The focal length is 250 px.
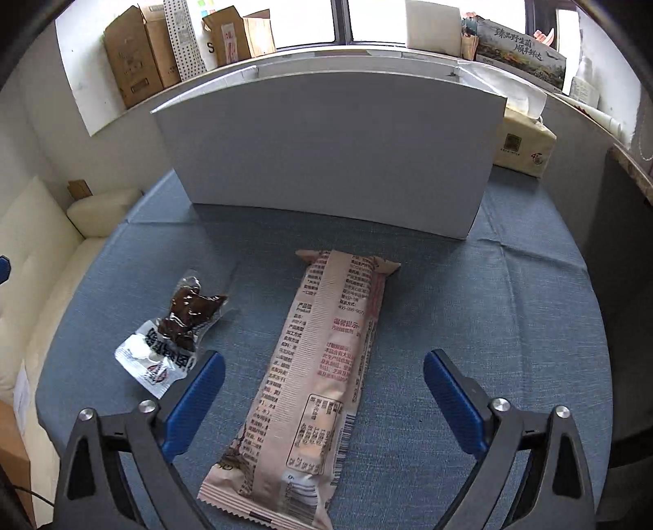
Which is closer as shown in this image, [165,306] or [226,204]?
[165,306]

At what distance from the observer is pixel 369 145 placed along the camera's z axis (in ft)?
0.461

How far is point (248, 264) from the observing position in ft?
0.606

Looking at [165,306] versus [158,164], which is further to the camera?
[158,164]

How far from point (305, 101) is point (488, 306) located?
0.178 metres

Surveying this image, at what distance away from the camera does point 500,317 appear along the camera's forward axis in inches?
5.37

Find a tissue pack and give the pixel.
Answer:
(523, 143)

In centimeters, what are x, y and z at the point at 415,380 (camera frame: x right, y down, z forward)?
(5.2, 5.4, 12.5)

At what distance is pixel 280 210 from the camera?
217mm

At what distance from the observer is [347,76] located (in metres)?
0.105

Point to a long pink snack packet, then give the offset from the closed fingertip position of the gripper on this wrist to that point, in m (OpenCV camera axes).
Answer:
(314, 379), offset (-0.004, 0.008, -0.021)

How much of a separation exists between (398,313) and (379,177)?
9.2cm

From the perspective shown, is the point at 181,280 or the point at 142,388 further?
the point at 181,280

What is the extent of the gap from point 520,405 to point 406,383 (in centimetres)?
7.9

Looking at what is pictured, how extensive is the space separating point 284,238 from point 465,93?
165mm

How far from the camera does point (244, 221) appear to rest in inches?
8.46

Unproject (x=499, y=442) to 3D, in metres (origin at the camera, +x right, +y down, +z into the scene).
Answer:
(0.050, 0.045, 0.046)

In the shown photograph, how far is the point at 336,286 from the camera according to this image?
13.6 cm

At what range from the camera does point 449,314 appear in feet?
0.472

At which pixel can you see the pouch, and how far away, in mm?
(176, 334), 142 mm
